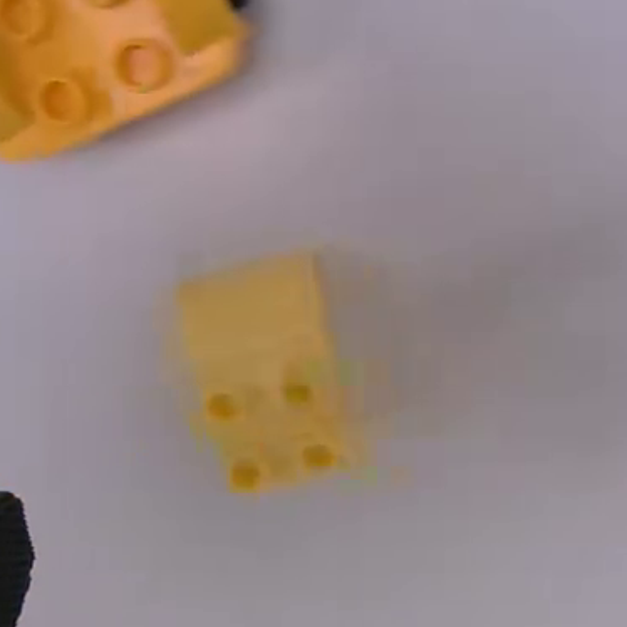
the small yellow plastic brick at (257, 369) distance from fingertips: 50 mm.
